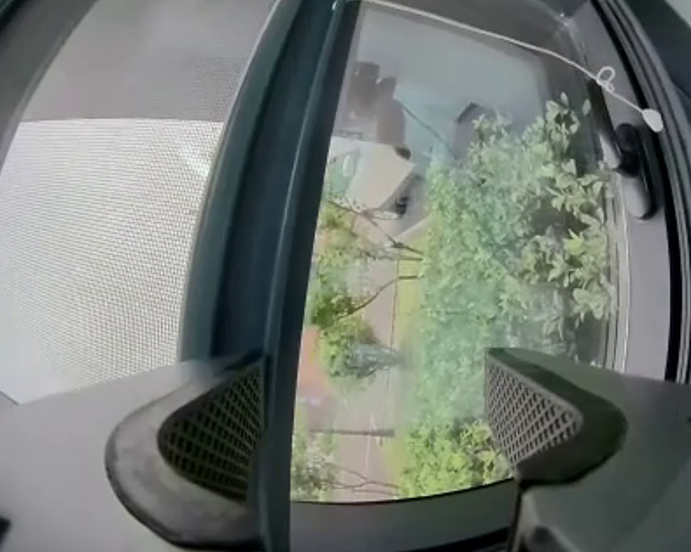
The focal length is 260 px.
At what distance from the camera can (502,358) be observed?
0.073 m

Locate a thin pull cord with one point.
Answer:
[543,51]

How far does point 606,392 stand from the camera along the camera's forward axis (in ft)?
0.125

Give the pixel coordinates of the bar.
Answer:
(307,217)

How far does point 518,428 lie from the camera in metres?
0.062

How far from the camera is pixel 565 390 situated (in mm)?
45
